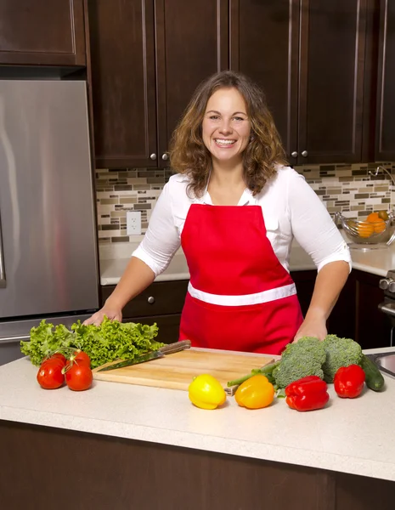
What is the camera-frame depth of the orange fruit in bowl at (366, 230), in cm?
392.0
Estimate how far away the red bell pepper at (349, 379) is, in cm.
159.6
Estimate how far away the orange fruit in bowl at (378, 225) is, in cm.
392.0
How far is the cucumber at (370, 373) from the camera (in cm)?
165.6
